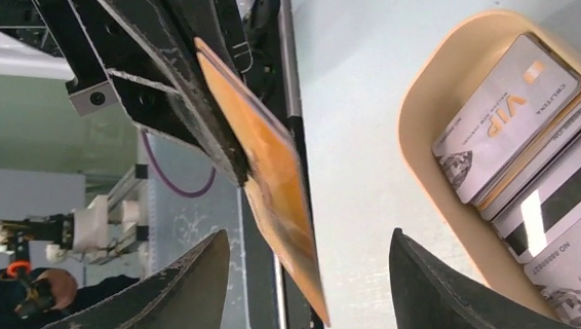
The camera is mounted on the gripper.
[INFO] point <134, 276> depth value (meters): 0.930
[INFO] point <296, 203> depth value (meters): 0.140
[INFO] point <264, 176> depth value (meters): 0.137
[INFO] point <218, 184> depth value (meters): 0.600
[INFO] point <573, 192> depth value (meters): 0.213
[INFO] point <379, 148> depth value (meters): 0.354
[INFO] point <221, 158> camera depth (meters): 0.144
